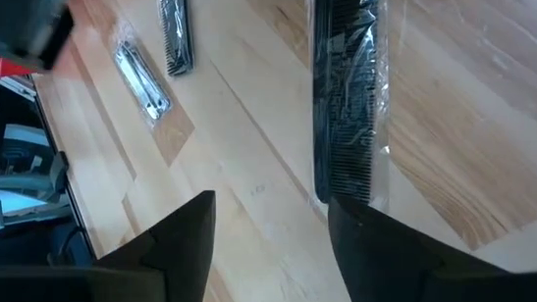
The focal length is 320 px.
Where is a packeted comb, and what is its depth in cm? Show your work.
Location: (345, 7)
Endpoints: (314, 86), (375, 87)
Size in pixels = √((375 - 314)² + (87 - 86)²) = 61 px
True size ≈ 2.9 cm
Depth = focal length × true size / size in pixels = 320 × 2.9 / 61 = 15.2 cm
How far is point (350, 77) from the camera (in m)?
0.15
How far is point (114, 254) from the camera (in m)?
0.06
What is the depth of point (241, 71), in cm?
19.2
